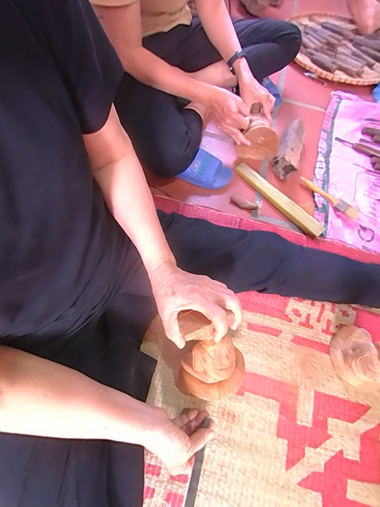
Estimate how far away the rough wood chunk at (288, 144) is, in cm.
71.2
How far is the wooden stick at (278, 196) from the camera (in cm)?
66.4
